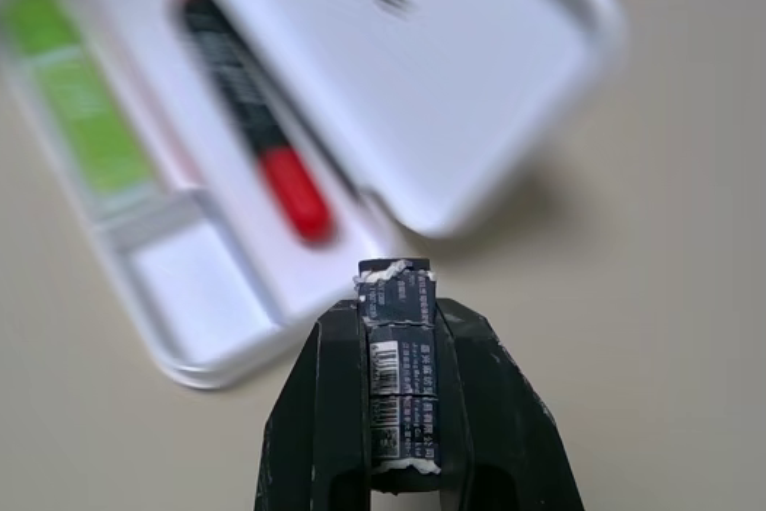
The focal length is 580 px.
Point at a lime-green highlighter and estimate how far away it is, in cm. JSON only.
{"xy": [118, 179], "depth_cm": 19.7}
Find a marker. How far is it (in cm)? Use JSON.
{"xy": [296, 192], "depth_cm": 19.5}
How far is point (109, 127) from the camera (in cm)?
20.6
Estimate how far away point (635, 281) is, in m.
0.20
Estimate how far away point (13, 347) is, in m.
0.18
